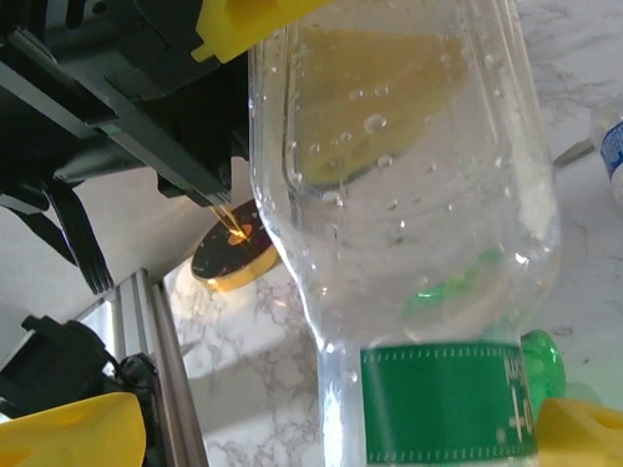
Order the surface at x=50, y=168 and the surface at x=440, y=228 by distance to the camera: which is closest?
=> surface at x=440, y=228
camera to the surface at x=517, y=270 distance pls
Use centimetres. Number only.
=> 8.0
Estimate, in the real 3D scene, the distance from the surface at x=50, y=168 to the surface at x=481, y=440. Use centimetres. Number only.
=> 13.0
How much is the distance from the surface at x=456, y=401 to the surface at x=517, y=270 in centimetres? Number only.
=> 2.4
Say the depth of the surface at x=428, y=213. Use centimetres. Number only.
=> 8.3
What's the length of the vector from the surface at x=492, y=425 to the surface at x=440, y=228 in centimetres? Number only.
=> 3.2
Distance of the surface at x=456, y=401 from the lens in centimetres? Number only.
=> 7.2
